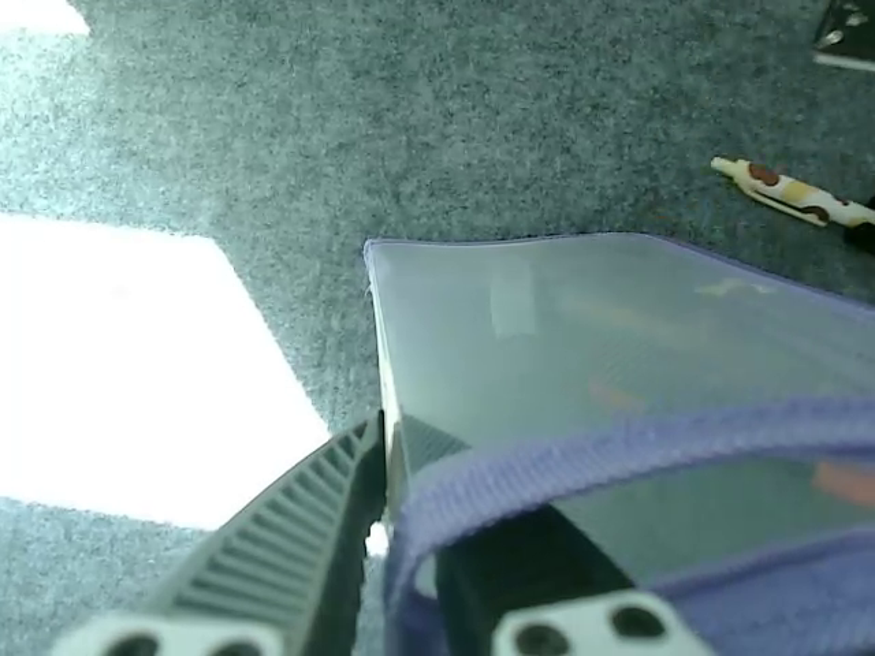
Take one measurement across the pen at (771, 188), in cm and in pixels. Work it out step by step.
Real span ≈ 7.3 cm
Endpoints: (711, 165), (864, 225)
Span in pixels = √((864 − 711)² + (225 − 165)²) = 164 px
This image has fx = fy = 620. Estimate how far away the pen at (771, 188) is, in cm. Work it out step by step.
Depth = focal length × real span ÷ span in pixels = 620 × 7.3 ÷ 164 = 27.6 cm
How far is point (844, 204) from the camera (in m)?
0.284
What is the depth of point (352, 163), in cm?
29.7
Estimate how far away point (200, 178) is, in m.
0.299
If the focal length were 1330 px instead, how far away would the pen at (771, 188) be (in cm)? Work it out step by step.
Depth = focal length × real span ÷ span in pixels = 1330 × 7.3 ÷ 164 = 59.2 cm
